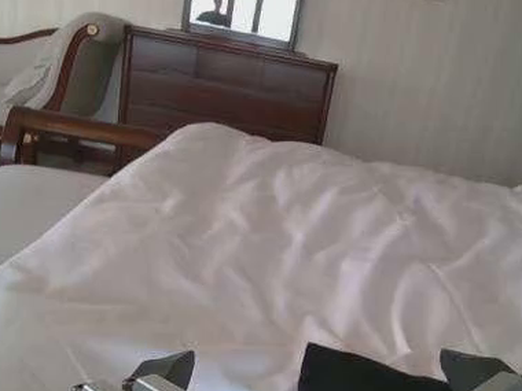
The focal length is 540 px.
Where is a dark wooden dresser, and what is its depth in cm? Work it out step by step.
Location: (182, 78)
Opposite edges: (123, 79), (329, 100)
Apparent size = √((329 - 123)² + (100 - 79)²) = 207 px
Physical size ≈ 112.8 cm
Depth = focal length · physical size / apparent size = 540 · 112.8 / 207 = 294.3 cm
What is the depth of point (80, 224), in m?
0.588
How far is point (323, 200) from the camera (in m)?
0.972
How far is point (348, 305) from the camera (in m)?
0.571
